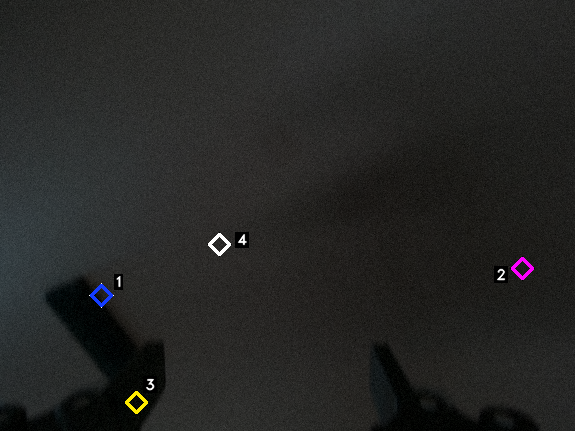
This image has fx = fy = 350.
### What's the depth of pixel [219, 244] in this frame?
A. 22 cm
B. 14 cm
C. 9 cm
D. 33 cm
D

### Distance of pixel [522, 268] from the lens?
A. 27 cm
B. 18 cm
A

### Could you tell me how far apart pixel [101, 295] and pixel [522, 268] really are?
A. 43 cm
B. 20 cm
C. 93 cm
A

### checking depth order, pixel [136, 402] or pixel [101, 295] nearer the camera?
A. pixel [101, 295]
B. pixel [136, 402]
B

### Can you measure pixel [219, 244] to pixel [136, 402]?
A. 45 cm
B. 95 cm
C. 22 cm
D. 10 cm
C

